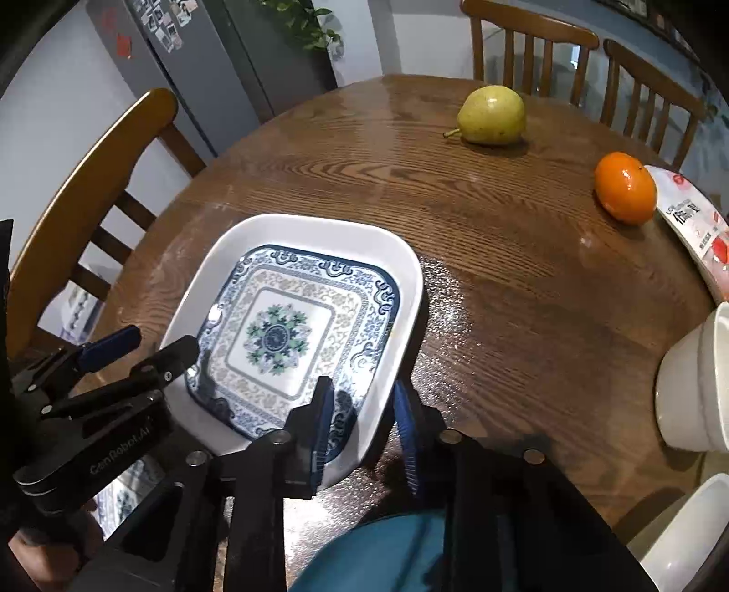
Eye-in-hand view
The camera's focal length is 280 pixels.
As seen in the photo, which lies farther from the camera: the teal plate at pixel (378, 551) or the spot at pixel (375, 509)?
the spot at pixel (375, 509)
The spot at pixel (394, 205) and the spot at pixel (344, 396): which of them is farther from the lens?
the spot at pixel (394, 205)
Quick one: how much further out is the pear at pixel (492, 114) than the spot at pixel (306, 415) in centimeters?
7.2 cm
Between the spot at pixel (490, 171) and the spot at pixel (333, 520), which is at greater depth?
the spot at pixel (490, 171)
Tell me if the spot at pixel (372, 283) is beyond 25 cm from the camera.
no
